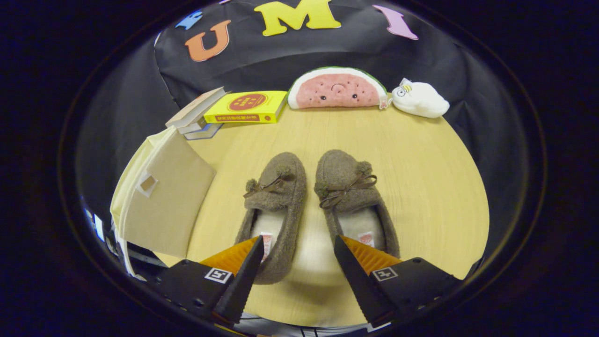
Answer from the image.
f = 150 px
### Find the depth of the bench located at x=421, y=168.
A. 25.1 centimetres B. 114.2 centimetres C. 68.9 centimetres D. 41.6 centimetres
A.

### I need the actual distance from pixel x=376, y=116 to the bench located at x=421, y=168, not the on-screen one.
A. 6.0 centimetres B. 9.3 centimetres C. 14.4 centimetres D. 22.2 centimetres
D.

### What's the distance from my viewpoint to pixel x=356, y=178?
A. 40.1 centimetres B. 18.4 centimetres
B.

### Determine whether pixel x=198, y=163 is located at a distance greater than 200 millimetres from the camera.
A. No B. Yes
B.

